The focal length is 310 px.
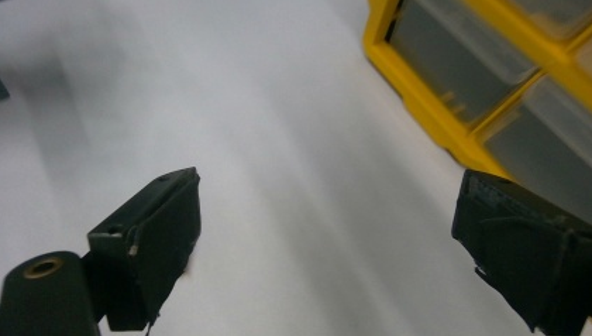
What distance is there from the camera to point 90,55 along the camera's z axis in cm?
31.1

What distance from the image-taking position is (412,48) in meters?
0.27

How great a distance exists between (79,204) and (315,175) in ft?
0.65

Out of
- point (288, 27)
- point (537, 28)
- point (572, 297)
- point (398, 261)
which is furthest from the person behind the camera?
point (288, 27)

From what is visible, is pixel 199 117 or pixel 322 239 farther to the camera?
pixel 199 117

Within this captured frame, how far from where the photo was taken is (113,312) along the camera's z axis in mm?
66

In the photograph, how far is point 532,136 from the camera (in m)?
0.21

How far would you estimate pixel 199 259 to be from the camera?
238mm

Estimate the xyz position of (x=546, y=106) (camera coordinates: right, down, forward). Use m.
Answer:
(0.149, -0.037, 0.181)

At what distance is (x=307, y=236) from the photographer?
0.25m

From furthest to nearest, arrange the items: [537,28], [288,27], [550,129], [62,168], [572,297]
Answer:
1. [288,27]
2. [62,168]
3. [550,129]
4. [537,28]
5. [572,297]

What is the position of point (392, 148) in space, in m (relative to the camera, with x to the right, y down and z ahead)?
(0.088, -0.017, 0.280)

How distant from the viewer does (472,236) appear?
3.25 inches

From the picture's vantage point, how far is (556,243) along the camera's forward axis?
6.1 centimetres

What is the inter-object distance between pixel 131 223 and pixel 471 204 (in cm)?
8.4

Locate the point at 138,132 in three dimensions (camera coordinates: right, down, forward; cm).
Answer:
(-14.3, -3.3, 27.8)

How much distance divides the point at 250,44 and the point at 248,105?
76 millimetres

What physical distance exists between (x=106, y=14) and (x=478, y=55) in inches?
14.41

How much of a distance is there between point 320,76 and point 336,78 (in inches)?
0.62

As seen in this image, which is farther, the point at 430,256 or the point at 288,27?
the point at 288,27

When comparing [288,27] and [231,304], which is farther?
[288,27]

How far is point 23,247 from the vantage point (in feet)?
0.77

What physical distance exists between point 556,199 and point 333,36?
0.25 metres
